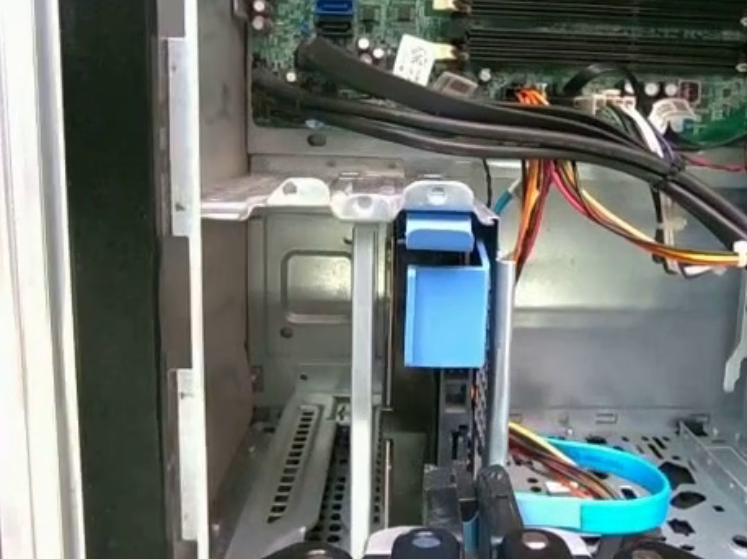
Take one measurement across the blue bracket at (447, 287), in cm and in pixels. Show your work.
Physical size ≈ 4.0 cm
Edges: (447, 214), (447, 367)
Apparent size = 367 − 214 = 153 px
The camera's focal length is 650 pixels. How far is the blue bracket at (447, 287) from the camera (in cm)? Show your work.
Distance = focal length × physical size / apparent size = 650 × 4.0 / 153 = 17.0 cm
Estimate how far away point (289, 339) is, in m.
0.321
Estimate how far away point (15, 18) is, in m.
0.131
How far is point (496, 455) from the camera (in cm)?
17.9
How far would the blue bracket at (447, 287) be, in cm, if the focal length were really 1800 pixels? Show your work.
Distance = focal length × physical size / apparent size = 1800 × 4.0 / 153 = 47.1 cm
